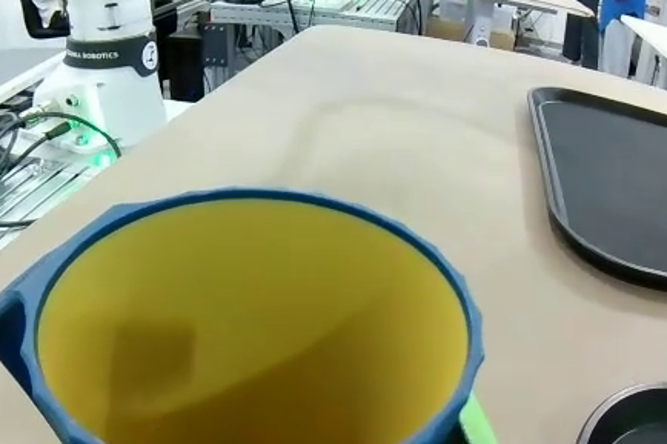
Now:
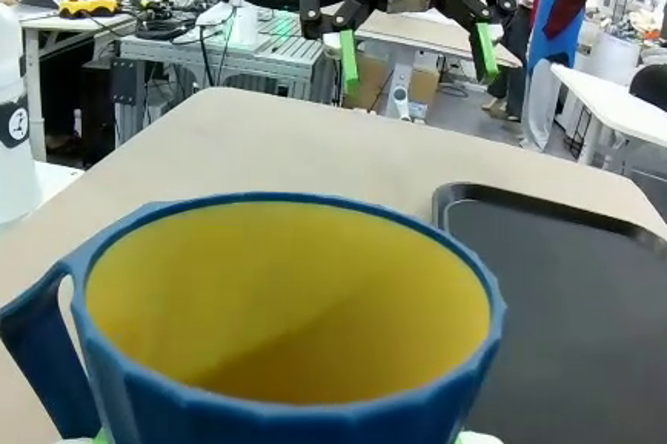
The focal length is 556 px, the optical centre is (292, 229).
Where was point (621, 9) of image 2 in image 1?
out of view
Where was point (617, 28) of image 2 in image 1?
out of view
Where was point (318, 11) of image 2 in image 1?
out of view
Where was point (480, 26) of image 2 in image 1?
out of view
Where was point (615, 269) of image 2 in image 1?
out of view
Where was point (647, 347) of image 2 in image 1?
out of view
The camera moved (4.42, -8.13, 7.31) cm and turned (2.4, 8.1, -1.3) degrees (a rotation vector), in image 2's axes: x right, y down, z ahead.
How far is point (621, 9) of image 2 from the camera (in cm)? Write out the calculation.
Match in image 1: out of view, so can't triangulate
Estimated depth ≈ 378.7 cm
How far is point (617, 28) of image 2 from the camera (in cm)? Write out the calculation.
Match in image 1: out of view, so can't triangulate
Estimated depth ≈ 386.1 cm
